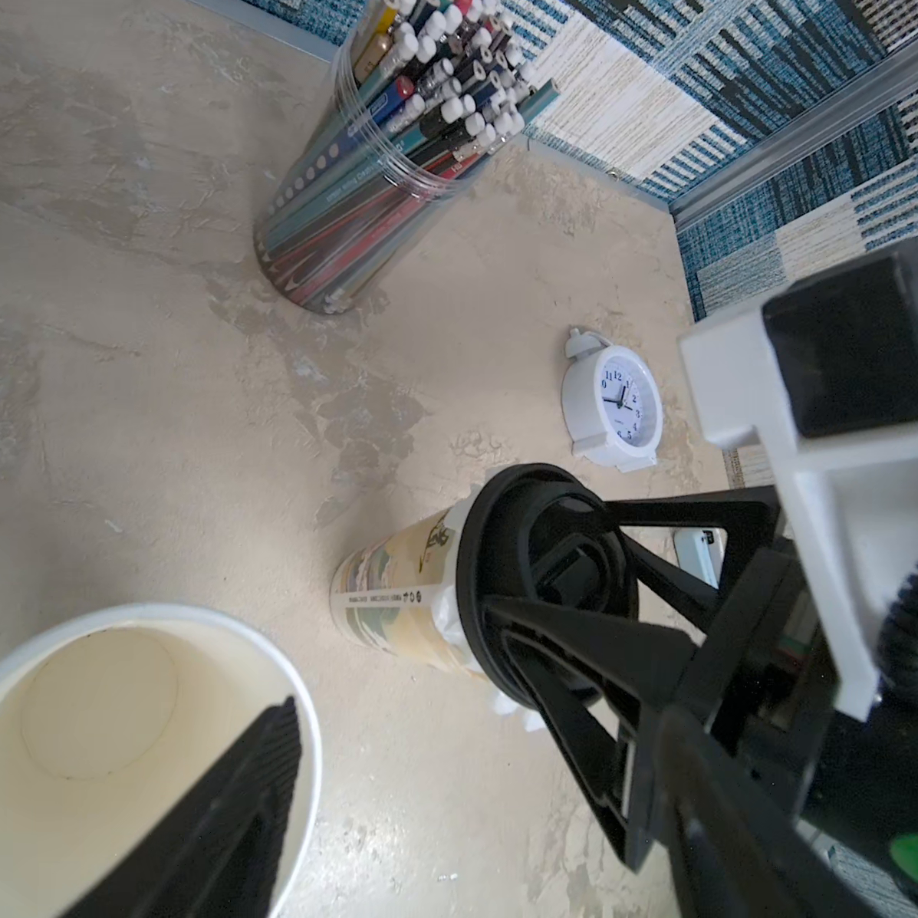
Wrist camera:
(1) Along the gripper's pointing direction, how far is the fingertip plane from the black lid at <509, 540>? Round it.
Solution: 10 centimeters
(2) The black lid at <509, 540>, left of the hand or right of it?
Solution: right
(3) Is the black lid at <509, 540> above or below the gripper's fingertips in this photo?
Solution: above
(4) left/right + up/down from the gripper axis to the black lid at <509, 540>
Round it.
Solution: right by 1 centimeter / down by 3 centimeters
